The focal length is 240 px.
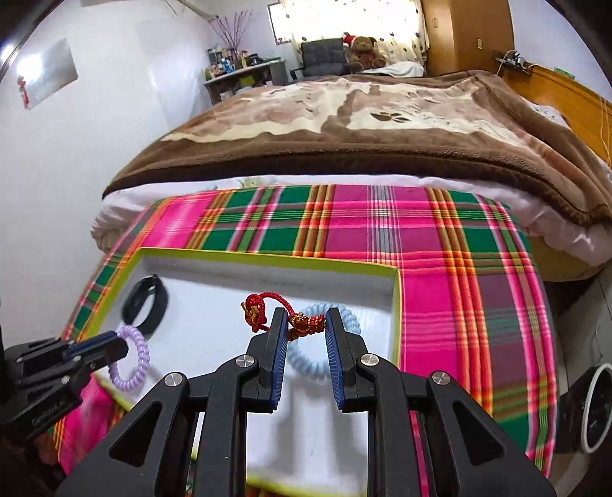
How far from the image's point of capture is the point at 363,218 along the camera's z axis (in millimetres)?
237

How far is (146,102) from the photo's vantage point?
1.173m

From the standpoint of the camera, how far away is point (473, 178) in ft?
1.010

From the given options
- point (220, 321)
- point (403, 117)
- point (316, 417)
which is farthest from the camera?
point (403, 117)

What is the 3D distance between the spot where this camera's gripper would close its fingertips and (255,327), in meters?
0.033

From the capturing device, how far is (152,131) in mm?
1308

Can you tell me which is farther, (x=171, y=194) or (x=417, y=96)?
(x=417, y=96)

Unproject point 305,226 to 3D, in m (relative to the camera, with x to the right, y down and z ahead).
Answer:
(0.001, -0.031, 0.245)

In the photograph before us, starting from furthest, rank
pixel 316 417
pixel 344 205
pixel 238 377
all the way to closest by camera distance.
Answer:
pixel 344 205 → pixel 316 417 → pixel 238 377

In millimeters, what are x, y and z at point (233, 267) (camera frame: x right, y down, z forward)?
(-62, 9, 201)

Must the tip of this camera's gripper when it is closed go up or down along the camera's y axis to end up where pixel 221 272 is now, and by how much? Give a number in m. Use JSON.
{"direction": "up", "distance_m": 0.022}

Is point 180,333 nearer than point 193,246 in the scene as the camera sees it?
Yes

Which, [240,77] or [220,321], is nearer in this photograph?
[220,321]

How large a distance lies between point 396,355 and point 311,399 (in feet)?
0.206

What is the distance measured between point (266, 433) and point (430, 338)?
0.132 meters

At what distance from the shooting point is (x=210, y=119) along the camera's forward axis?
80.6 cm

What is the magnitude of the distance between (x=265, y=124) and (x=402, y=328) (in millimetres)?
755

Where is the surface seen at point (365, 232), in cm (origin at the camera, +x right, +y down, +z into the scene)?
(6.0, -2.4, 22.4)

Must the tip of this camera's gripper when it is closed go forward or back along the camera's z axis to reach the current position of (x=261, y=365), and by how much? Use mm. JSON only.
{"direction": "back", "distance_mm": 57}

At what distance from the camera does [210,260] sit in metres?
0.206

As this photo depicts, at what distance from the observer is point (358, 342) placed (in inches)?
3.41

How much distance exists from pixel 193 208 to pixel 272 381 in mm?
313

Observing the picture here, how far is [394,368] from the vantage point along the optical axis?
6.9 centimetres

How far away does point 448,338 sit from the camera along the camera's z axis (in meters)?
0.142

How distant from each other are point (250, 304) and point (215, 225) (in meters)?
0.169

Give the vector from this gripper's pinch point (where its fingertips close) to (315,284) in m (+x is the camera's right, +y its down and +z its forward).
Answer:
(0.008, -0.015, 0.054)

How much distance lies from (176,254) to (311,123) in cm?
59.5
